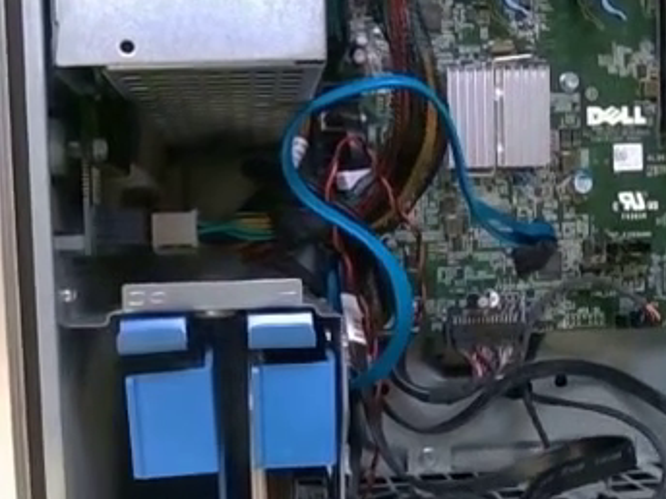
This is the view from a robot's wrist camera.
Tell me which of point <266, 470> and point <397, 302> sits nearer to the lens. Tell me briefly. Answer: Going with point <266, 470>.
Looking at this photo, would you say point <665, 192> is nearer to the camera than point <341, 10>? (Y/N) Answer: N
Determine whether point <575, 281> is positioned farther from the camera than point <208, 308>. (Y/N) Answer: Y
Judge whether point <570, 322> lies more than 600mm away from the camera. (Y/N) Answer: N
